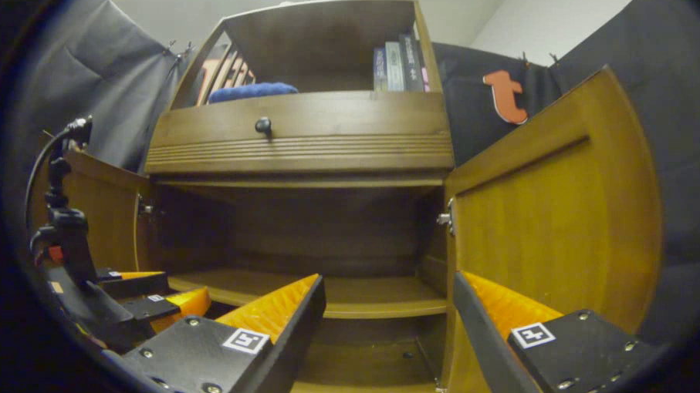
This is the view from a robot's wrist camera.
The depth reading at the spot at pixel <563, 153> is 11.3 centimetres.
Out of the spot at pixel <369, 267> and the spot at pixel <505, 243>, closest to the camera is the spot at pixel <505, 243>.
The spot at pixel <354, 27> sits 57.4 centimetres from the camera.
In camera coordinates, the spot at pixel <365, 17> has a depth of 53.2 centimetres.
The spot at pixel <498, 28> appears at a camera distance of 132.1 centimetres.
